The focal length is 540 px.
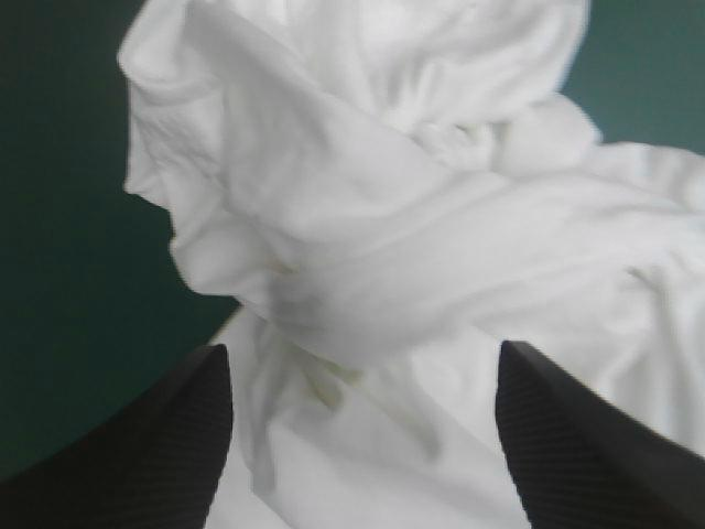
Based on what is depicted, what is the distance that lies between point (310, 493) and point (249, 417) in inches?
1.45

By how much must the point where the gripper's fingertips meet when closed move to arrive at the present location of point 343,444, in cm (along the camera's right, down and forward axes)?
(-0.5, 4.5, 8.3)

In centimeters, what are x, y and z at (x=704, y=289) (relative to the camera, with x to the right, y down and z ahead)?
(12.3, 1.8, 19.2)

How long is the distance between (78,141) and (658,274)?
231 millimetres

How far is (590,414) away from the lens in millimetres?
87

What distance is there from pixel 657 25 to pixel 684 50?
0.48 inches

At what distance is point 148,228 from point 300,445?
0.107 meters

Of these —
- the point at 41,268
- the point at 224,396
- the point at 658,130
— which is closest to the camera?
the point at 224,396

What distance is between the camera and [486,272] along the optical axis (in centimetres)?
19.7

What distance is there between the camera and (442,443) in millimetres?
198

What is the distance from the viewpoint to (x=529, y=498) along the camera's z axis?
10.3 cm

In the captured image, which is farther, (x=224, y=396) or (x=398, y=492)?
(x=398, y=492)

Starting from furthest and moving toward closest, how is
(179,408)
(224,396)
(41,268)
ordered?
1. (41,268)
2. (224,396)
3. (179,408)

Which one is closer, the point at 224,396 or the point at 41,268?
the point at 224,396

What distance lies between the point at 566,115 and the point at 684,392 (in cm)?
10.4

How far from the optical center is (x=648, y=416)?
192 millimetres

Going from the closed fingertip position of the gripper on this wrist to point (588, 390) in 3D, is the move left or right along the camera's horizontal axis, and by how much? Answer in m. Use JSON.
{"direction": "right", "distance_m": 0.040}

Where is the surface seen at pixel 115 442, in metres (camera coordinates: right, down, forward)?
(-0.035, 0.030, 0.081)

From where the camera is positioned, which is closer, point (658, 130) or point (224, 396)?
point (224, 396)

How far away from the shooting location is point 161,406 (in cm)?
9.2

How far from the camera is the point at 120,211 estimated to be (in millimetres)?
229

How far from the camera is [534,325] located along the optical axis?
0.659 ft

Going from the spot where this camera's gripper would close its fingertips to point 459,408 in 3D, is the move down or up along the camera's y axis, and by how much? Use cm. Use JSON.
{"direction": "down", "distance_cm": 3.0}

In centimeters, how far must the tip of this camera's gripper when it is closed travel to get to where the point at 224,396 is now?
2.9

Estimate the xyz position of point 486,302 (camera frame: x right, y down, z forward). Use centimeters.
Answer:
(4.9, 2.3, 19.7)

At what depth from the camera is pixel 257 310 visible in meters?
0.211
